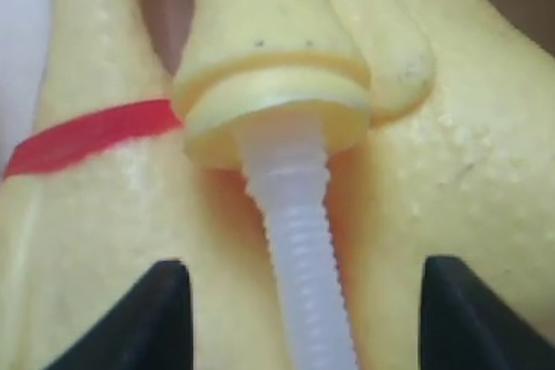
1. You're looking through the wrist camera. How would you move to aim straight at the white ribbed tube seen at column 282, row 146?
1 cm to the left, 2 cm up
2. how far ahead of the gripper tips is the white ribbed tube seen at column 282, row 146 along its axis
2 cm
